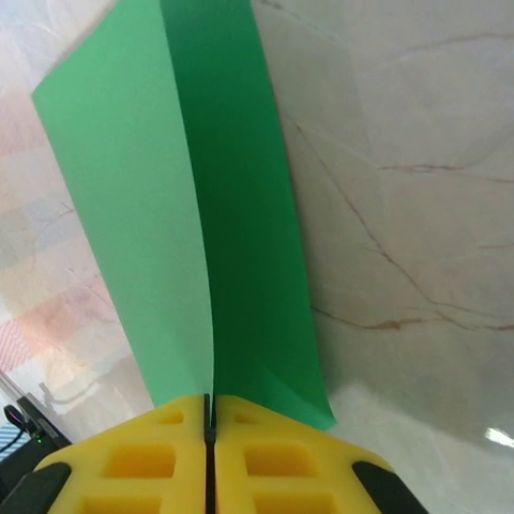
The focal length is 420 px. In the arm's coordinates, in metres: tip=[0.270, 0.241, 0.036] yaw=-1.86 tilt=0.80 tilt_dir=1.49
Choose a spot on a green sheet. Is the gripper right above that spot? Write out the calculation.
Green sheet: pixel (107, 106)
Where the gripper would land: (255, 377)
Offset right in the picture ≈ -0.058 m
Offset up in the picture ≈ 0.053 m
Picture right, in the arm's axes = (cos(yaw), sin(yaw)) = (cos(-1.86), sin(-1.86)) = (-0.285, -0.958)
Picture up, in the arm's axes = (-sin(yaw), cos(yaw)) = (0.958, -0.285)
Move = offset right · picture right + offset up · picture up = -0.058 · (-0.285, -0.958) + 0.053 · (0.958, -0.285) = (0.067, 0.040) m
Target = tip + move = (0.270, 0.241) + (0.067, 0.040) = (0.337, 0.281) m
Length of the move = √(0.067² + 0.040²) = 0.078 m
Lined up (within 0.02 m)? 0.078 ≥ 0.02, so no
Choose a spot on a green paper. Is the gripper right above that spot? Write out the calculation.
Green paper: pixel (267, 363)
Where the gripper would land: (255, 377)
Offset right in the picture ≈ 0.000 m
Offset up in the picture ≈ 0.002 m
Picture right, in the arm's axes = (cos(yaw), sin(yaw)) = (cos(-1.86), sin(-1.86)) = (-0.285, -0.958)
Picture up, in the arm's axes = (-sin(yaw), cos(yaw)) = (0.958, -0.285)
Move = offset right · picture right + offset up · picture up = 0.000 · (-0.285, -0.958) + 0.002 · (0.958, -0.285) = (0.002, -0.001) m
Target = tip + move = (0.270, 0.241) + (0.002, -0.001) = (0.272, 0.240) m
Length of the move = √(0.002² + (-0.001)²) = 0.002 m
Lined up (within 0.02 m)? 0.002 < 0.02, so yes
